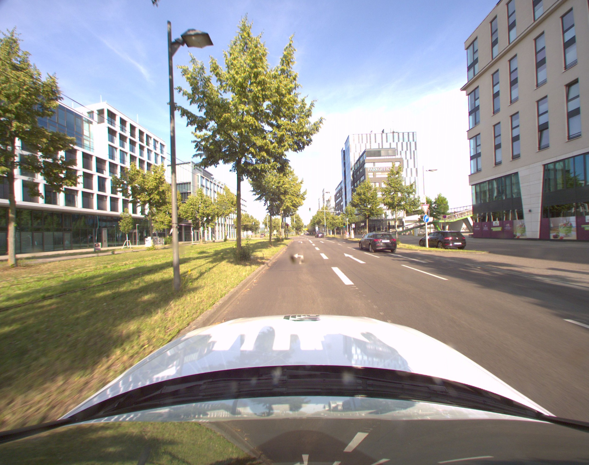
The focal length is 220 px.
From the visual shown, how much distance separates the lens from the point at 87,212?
127 feet

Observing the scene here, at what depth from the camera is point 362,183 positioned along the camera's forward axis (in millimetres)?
29377

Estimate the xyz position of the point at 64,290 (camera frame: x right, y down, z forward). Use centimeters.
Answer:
(-636, 160, 599)

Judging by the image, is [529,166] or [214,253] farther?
[529,166]

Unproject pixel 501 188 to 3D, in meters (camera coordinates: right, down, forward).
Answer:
(22.47, -4.63, 24.38)

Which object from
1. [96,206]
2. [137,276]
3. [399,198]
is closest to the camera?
[137,276]

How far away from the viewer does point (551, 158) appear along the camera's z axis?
19.2m

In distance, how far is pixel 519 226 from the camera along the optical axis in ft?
73.6

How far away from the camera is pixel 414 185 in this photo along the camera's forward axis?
20.2m

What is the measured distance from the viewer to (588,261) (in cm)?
976

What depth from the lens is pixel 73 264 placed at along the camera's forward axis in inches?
477

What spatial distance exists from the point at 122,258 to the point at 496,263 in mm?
21252

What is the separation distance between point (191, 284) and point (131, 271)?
16.8 ft

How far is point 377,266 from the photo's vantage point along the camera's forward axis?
30.4 ft

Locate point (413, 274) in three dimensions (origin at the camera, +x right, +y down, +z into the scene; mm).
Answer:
(3929, 1471, 7514)

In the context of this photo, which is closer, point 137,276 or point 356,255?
point 137,276

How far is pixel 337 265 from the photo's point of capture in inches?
384

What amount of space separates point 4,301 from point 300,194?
2770 centimetres

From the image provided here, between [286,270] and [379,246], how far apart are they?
27.0 feet

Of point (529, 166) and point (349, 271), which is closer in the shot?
point (349, 271)

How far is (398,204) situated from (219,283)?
2014 centimetres

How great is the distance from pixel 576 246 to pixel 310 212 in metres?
34.0

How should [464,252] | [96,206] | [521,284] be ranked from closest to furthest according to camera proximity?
[521,284]
[464,252]
[96,206]
